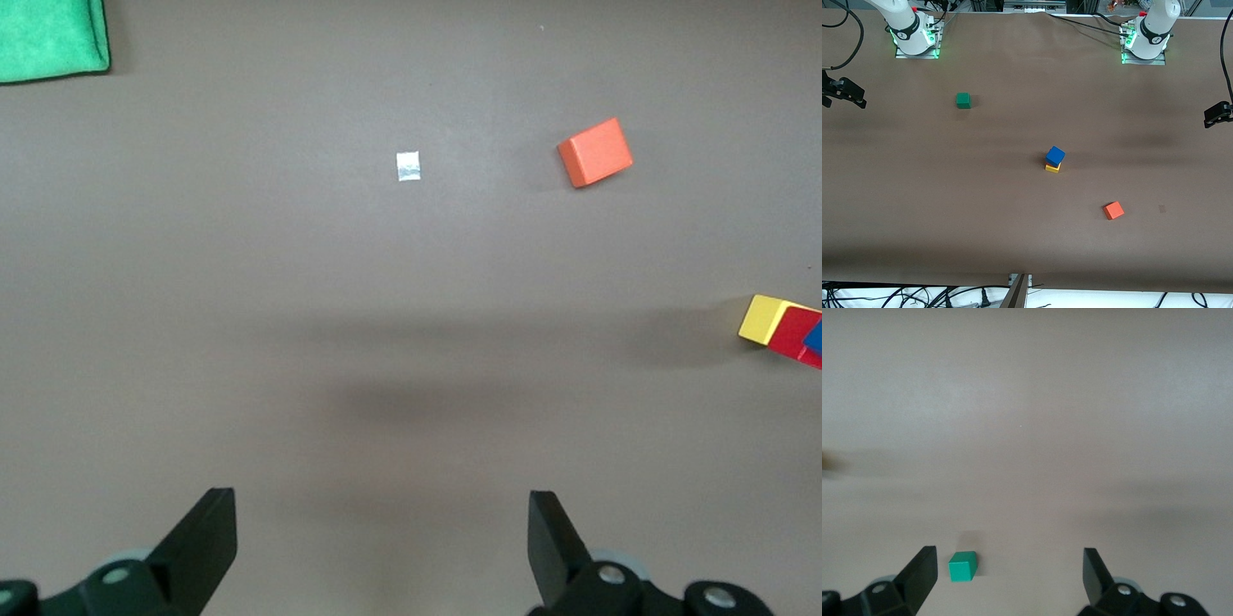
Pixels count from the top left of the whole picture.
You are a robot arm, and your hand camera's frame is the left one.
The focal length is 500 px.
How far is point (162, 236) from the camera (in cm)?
56.4
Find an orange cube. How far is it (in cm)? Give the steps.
Position in the image: (596, 152)
Edge pixels: (564, 168), (626, 139)
Apparent size = √((626 − 564)² + (168 − 139)²) = 68 px
Actual size ≈ 6.5 cm
Depth = focal length × actual size / apparent size = 500 × 6.5 / 68 = 47.8 cm
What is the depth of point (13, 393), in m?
0.605
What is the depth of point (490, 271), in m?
0.559
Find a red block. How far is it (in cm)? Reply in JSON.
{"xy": [799, 330], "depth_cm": 48.3}
